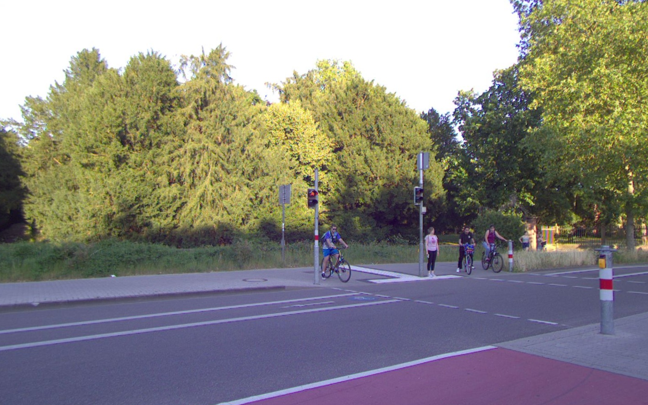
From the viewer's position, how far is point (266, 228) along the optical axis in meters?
34.0

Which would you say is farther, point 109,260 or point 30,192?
point 30,192

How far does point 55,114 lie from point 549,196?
52.5 m

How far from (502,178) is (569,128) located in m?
22.4

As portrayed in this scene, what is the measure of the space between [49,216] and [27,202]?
7.31m

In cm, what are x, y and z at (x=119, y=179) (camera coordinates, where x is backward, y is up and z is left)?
(-3101, 155, 1453)

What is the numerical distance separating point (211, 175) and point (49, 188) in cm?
1440

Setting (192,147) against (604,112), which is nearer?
(604,112)

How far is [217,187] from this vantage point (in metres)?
33.4

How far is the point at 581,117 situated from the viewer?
85.0 ft

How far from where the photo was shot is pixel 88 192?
3152cm

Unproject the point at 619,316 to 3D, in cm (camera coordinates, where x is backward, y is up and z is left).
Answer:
(-736, -174, -465)

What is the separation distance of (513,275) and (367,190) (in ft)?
76.4

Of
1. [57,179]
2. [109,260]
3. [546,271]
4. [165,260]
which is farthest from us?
[57,179]

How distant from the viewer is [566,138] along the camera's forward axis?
84.1ft

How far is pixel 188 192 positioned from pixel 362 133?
1802 cm

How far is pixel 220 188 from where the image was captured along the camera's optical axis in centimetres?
3452

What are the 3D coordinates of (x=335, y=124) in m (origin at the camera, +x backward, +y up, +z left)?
(-40.66, 6.72, -0.95)

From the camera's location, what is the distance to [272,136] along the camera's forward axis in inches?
1526

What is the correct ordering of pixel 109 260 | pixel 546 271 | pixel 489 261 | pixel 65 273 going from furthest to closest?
pixel 489 261 > pixel 546 271 > pixel 109 260 > pixel 65 273

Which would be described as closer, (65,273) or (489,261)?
(65,273)

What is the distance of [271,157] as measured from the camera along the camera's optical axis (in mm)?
34225

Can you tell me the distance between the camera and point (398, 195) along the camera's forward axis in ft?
124
